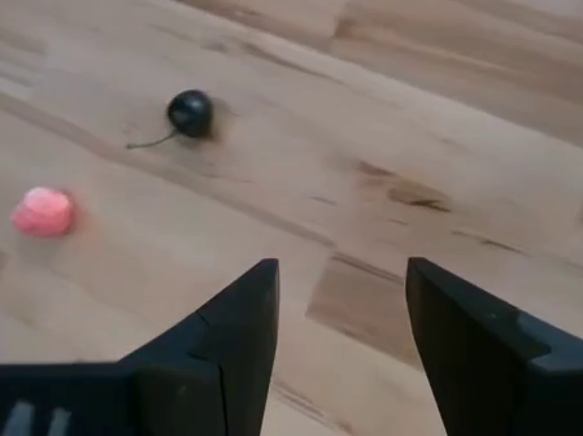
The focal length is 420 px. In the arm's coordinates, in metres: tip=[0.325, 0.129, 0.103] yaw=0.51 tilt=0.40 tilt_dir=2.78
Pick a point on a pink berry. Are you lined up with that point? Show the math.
Pink berry: pixel (44, 212)
Going straight down, the gripper lands at: (388, 228)
Gap right in the picture ≈ -0.191 m
Gap up in the picture ≈ 0.006 m
Picture right, in the arm's axes = (cos(yaw), sin(yaw)) = (cos(0.51), sin(0.51)) = (0.873, 0.488)
Picture up, in the arm's axes = (-sin(yaw), cos(yaw)) = (-0.488, 0.873)
Move = gap right × picture right + gap up × picture up = -0.191 × (0.873, 0.488) + 0.006 × (-0.488, 0.873) = (-0.170, -0.088) m
Target = tip + move = (0.325, 0.129) + (-0.170, -0.088) = (0.155, 0.041) m
Distance to move = √((-0.170)² + (-0.088)²) = 0.191 m
Lined up (within 0.02 m)? 0.191 ≥ 0.02, so no
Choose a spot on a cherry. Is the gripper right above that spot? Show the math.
Cherry: pixel (192, 113)
Going straight down, the gripper lands at: (388, 228)
Gap right in the picture ≈ -0.099 m
Gap up in the picture ≈ 0.059 m
Picture right, in the arm's axes = (cos(yaw), sin(yaw)) = (cos(0.51), sin(0.51)) = (0.873, 0.488)
Picture up, in the arm's axes = (-sin(yaw), cos(yaw)) = (-0.488, 0.873)
Move = gap right × picture right + gap up × picture up = -0.099 × (0.873, 0.488) + 0.059 × (-0.488, 0.873) = (-0.115, 0.003) m
Target = tip + move = (0.325, 0.129) + (-0.115, 0.003) = (0.210, 0.132) m
Distance to move = √((-0.115)² + 0.003²) = 0.115 m
Lined up (within 0.02 m)? 0.115 ≥ 0.02, so no
